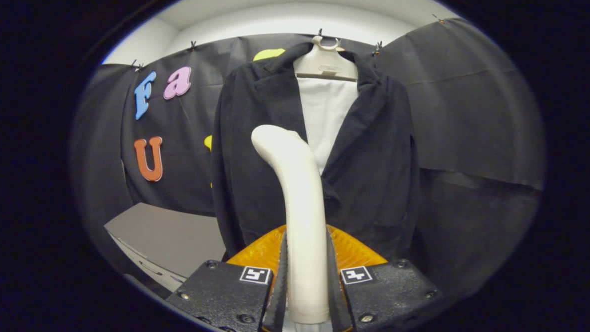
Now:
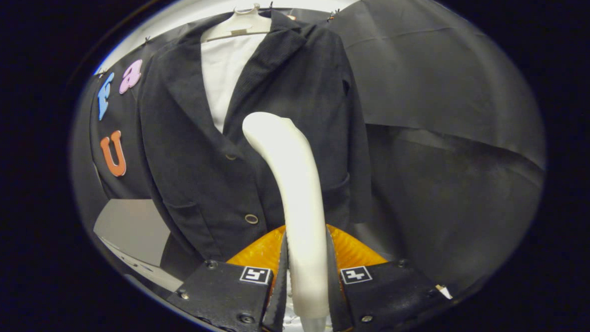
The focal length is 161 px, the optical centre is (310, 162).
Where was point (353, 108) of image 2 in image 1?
[414, 159]
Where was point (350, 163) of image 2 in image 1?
[407, 204]
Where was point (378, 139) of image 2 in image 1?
[420, 180]
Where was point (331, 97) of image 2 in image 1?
[403, 152]
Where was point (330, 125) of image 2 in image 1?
[401, 174]
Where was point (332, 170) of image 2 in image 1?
[397, 210]
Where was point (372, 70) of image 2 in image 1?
[420, 116]
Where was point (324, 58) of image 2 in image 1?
[400, 115]
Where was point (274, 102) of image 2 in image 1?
[366, 154]
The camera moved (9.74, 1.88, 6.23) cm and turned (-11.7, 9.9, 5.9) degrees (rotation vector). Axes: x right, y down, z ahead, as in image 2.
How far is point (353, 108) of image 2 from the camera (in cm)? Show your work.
In image 1: (414, 159)
Lens distortion: too large to triangulate
Estimated depth ≈ 27.8 cm
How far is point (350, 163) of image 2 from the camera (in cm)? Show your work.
In image 1: (407, 204)
Lens distortion: too large to triangulate
Estimated depth ≈ 29.4 cm
